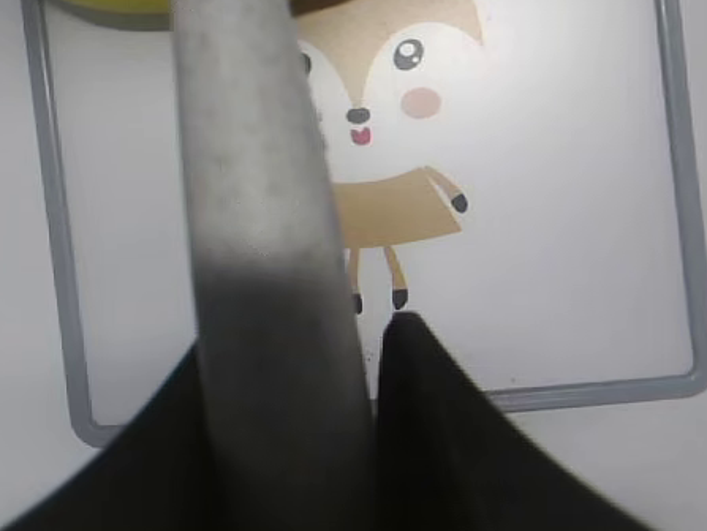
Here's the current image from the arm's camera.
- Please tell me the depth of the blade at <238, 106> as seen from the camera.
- It's 8.1 cm away.
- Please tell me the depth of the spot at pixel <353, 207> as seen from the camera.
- It's 26.9 cm away.
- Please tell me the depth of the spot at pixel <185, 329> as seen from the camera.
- It's 27.7 cm away.
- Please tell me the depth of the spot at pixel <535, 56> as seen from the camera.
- It's 26.1 cm away.
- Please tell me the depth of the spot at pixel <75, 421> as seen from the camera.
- It's 28.5 cm away.
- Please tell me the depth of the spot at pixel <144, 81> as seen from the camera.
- It's 27.0 cm away.
